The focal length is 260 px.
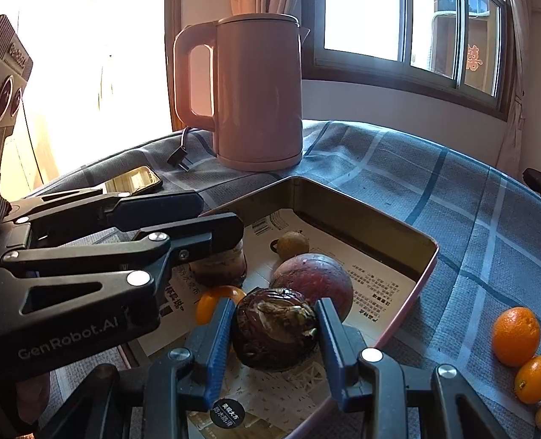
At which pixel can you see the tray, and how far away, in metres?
(419,285), 0.134 metres

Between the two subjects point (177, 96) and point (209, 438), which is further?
point (177, 96)

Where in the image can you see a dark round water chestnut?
[275, 334]

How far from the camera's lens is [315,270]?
0.467 ft

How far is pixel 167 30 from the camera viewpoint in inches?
29.95

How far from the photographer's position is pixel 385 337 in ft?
0.359

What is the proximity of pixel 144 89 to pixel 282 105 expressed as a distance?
5.298 ft

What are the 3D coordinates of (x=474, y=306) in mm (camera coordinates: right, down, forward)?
(173, 70, 161)

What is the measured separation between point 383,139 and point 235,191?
0.241 m

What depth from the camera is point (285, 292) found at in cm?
11.3

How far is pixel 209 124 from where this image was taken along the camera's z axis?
0.371 meters

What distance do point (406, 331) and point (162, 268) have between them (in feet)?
0.539

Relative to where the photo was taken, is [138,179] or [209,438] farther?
[138,179]

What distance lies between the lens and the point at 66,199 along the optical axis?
0.115 m

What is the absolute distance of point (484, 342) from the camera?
0.132 meters

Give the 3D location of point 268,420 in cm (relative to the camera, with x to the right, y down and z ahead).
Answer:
(-0.1, 10.7, 10.9)

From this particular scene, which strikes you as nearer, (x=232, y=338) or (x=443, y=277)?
(x=232, y=338)

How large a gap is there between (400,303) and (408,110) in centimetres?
138.0

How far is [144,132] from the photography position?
1569 millimetres
